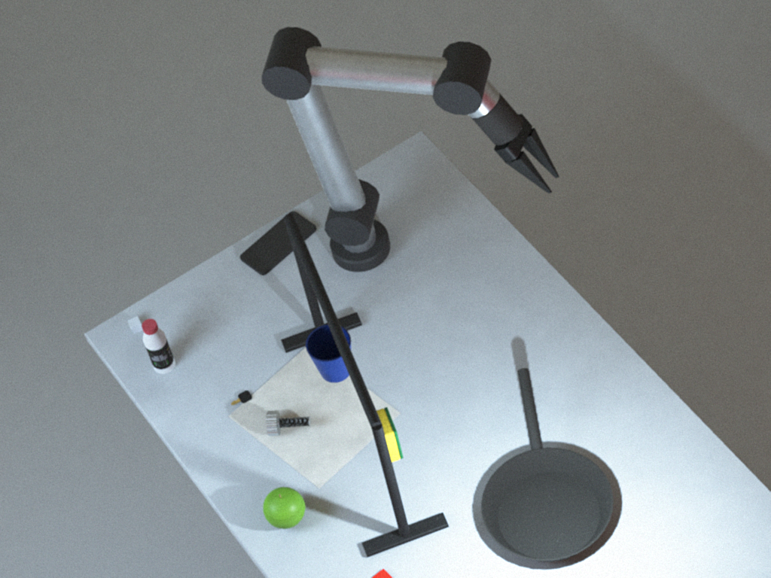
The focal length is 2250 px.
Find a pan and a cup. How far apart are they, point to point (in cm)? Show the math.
Pan: pixel (546, 497), depth ≈ 413.8 cm
Cup: pixel (327, 354), depth ≈ 405.8 cm
Gap across the image ≈ 47.9 cm
Depth gap = 413.8 - 405.8 = 8.0 cm
Total distance = √(gap across the image² + depth gap²) = √(47.9² + 8.0²) = 48.6 cm
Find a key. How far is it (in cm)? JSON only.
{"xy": [243, 397], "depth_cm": 437.1}
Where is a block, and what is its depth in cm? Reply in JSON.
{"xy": [135, 324], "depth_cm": 449.7}
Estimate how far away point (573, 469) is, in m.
4.152
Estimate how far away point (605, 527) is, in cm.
403.4
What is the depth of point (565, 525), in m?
4.096
